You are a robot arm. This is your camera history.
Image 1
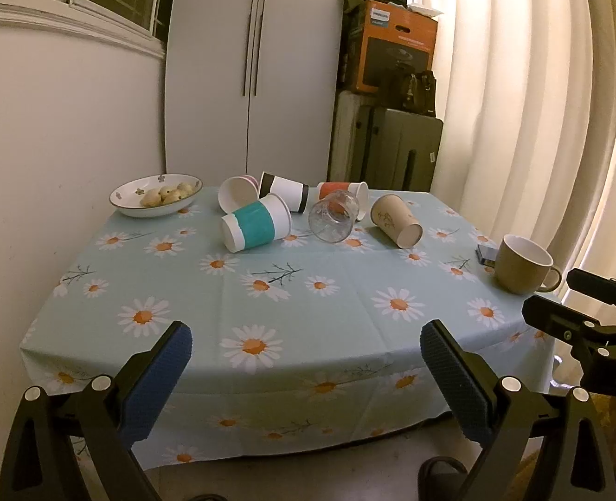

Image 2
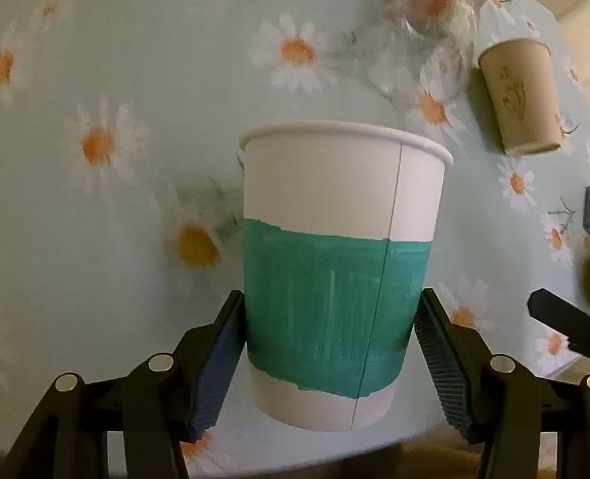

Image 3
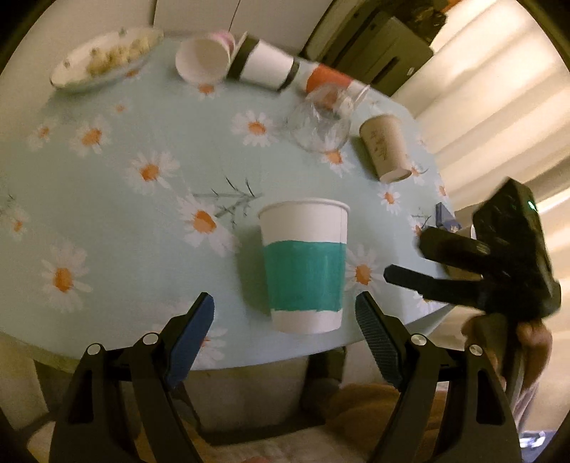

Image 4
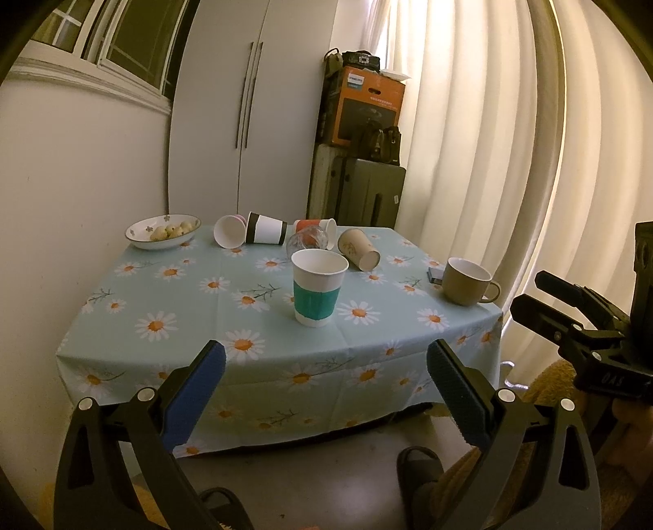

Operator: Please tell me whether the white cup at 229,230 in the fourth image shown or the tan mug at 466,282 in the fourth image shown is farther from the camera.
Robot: The white cup.
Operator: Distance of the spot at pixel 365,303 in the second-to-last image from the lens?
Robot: Approximately 10.2 cm.
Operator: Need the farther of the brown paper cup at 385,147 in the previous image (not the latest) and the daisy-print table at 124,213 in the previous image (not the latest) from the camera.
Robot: The brown paper cup.
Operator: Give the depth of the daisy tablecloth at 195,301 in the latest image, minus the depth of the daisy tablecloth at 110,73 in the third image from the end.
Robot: 19.3 cm.
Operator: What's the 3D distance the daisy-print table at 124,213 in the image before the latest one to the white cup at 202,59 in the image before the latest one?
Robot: Approximately 21.5 cm.
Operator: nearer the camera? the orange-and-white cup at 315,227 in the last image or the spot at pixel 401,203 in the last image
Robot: The orange-and-white cup at 315,227 in the last image.
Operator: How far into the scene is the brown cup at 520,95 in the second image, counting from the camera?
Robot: Approximately 20.3 cm.
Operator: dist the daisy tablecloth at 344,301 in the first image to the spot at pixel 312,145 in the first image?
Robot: Approximately 149.0 cm.
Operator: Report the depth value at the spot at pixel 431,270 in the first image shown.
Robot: Approximately 41.6 cm.
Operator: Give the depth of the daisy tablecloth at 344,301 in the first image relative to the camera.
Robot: Approximately 34.2 cm.
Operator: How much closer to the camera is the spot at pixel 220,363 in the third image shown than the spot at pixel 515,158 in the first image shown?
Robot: 69.2 cm.
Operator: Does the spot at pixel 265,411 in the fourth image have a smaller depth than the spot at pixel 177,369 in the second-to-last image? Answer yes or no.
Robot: No.
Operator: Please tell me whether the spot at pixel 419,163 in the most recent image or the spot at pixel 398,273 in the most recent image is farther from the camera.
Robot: The spot at pixel 419,163 in the most recent image.
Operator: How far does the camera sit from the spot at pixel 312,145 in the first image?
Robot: Approximately 165.9 cm.
